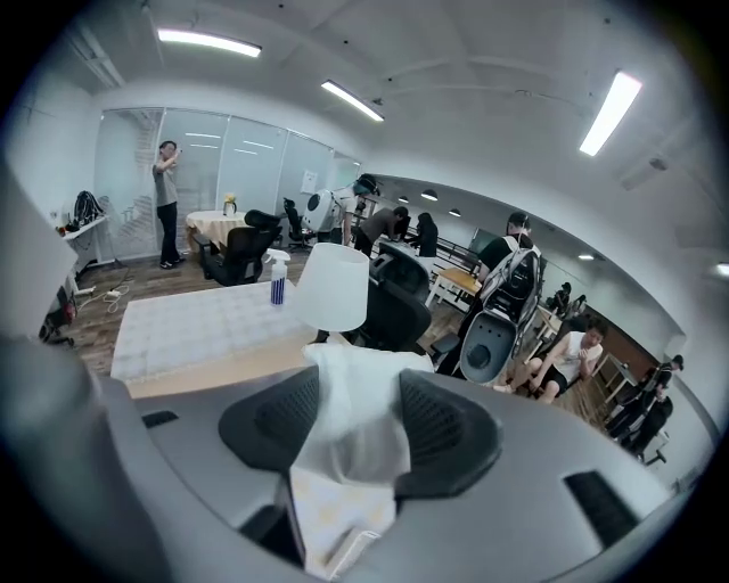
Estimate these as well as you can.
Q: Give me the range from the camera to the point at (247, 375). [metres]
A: About 0.420 metres.
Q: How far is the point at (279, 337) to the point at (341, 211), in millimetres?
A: About 1419 millimetres.
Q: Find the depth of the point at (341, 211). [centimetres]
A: About 163.7 centimetres.
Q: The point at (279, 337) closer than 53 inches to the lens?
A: Yes.
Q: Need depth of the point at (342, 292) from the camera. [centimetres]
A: About 39.7 centimetres.
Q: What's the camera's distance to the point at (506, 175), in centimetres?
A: About 210.6 centimetres.
